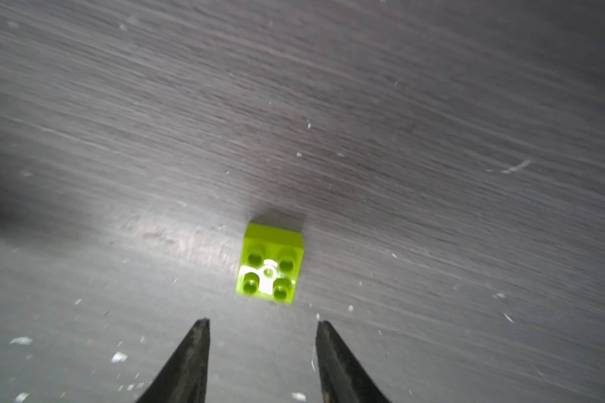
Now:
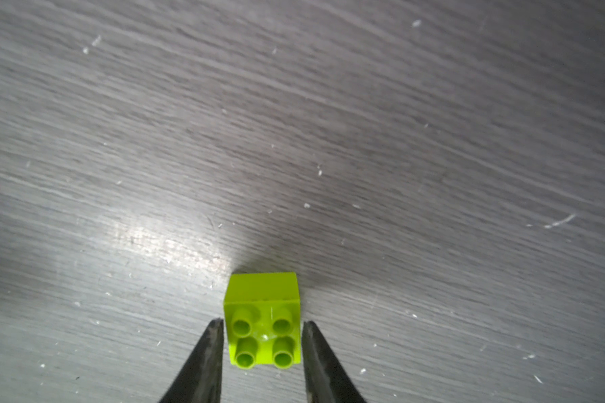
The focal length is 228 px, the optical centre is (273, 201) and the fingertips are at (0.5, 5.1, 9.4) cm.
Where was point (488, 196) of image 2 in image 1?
[452, 145]
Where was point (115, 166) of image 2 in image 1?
[143, 122]
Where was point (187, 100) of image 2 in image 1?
[201, 66]
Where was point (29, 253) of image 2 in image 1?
[71, 199]
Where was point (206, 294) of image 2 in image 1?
[215, 235]
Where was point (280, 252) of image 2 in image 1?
[277, 196]
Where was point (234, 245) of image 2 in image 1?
[239, 190]
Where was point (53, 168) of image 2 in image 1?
[94, 125]
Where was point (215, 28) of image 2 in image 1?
[223, 6]
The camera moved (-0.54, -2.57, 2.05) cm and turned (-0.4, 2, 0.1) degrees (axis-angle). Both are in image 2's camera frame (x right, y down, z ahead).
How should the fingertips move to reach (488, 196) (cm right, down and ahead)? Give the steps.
Match in image 1: (452, 145)
Lens distortion: small
Without the rotation = (452, 145) rotated by (0.4, -2, -0.1) degrees = (440, 144)
Disparity in y = 144 - 196 = -52 px
Pixels from centre = 144 - 201 = -57 px
Depth = (focal length * move down - pixels from centre * move ahead) / disparity = (228 * (-2.57) - (-57) * 2.05) / (-52) = (-585.96 - (-116.85)) / (-52) = -469.11 / (-52) = 9.0 cm
Right of the camera = (x - centre x) * depth / focal length = (488 - 273) * 9.0 / 228 = 8.5 cm
Down from the camera = (y - centre y) * depth / focal length = (196 - 201) * 9.0 / 228 = -0.2 cm
From the fingertips = (right, down, depth) - fingertips = (8.5, -0.2, 9.0) - (0.5, 5.1, 9.4) = (8.0, -5.3, -0.4) cm
Between the fingers? no
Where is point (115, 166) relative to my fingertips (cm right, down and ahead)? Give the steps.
Match in image 1: (143, 122)
Lens distortion: small, but non-square pixels can throw off triangulation
Estimated depth ≈ 9.7 cm
Right of the camera = (x - centre x) * depth / focal length = (115 - 273) * 9.7 / 228 = -6.7 cm
Down from the camera = (y - centre y) * depth / focal length = (166 - 201) * 9.7 / 228 = -1.5 cm
From the fingertips = (right, down, depth) - fingertips = (-6.7, -1.5, 9.7) - (0.5, 5.1, 9.4) = (-7.2, -6.6, 0.3) cm
Between the fingers? no
